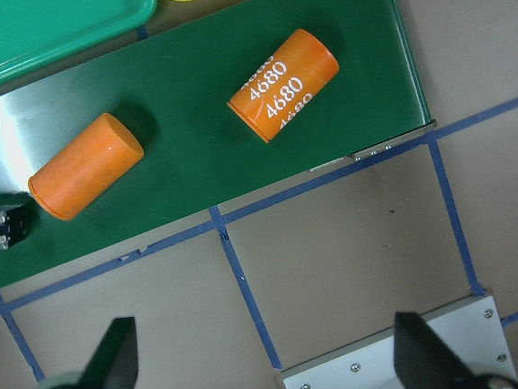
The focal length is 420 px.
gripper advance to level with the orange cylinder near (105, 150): 17.2 centimeters
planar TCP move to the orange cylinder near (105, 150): 10.9 centimeters left / 5.5 centimeters up
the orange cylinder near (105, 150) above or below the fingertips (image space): above
